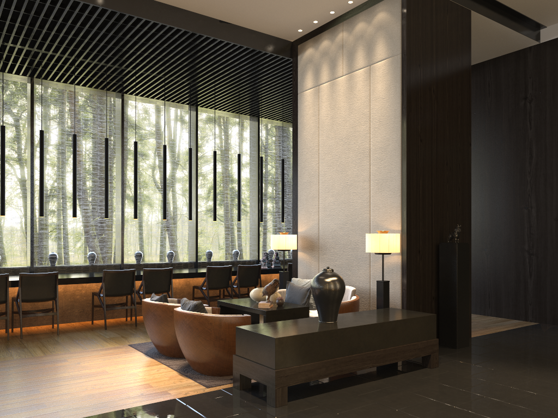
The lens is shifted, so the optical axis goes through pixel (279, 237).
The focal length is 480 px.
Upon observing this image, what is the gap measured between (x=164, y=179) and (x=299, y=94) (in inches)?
107

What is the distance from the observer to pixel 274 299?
5.34 meters

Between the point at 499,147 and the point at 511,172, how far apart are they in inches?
18.3

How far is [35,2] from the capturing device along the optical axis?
215 inches

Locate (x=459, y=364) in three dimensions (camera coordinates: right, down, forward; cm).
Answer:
(179, 127, 480)

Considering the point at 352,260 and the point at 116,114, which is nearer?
the point at 352,260

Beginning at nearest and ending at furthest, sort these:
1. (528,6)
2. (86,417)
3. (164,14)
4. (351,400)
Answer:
(86,417) → (351,400) → (164,14) → (528,6)

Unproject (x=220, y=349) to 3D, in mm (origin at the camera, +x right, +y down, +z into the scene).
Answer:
(-522, 996, 4300)

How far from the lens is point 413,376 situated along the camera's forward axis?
4383mm

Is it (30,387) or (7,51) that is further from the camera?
(7,51)

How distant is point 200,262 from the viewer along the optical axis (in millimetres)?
9865

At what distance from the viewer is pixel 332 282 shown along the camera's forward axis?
13.7 feet

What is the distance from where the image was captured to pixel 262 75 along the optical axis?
8000mm

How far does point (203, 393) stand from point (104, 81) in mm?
6314

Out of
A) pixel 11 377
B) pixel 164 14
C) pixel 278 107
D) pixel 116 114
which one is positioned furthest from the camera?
pixel 278 107

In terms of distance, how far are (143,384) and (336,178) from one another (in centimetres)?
359

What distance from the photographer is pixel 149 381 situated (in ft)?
14.0

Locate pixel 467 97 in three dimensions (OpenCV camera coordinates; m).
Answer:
(2.38, -1.77, 6.11)

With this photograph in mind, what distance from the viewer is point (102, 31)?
20.3ft

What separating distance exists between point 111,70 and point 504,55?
6223mm

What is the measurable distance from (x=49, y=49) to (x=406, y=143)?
5.22 m

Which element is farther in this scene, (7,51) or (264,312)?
(7,51)

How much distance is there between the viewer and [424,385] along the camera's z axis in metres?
4.12
